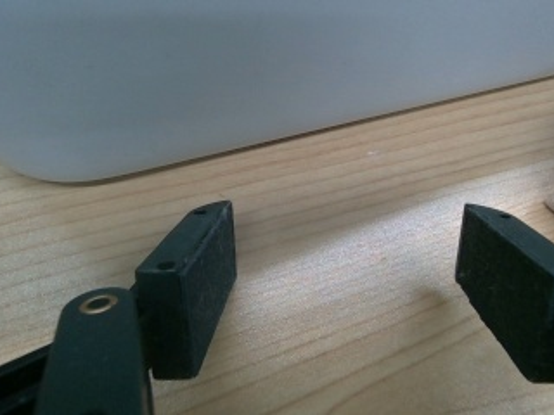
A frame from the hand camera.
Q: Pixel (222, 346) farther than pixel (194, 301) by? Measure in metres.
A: Pixel (222, 346) is 0.029 m farther back.
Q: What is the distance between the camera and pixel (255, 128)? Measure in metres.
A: About 0.119 m.
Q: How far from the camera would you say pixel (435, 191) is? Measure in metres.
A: The camera is 0.124 m from pixel (435, 191).
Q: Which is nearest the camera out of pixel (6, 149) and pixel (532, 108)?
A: Pixel (6, 149), it seems.
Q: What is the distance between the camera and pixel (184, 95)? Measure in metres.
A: It's roughly 0.099 m from the lens.
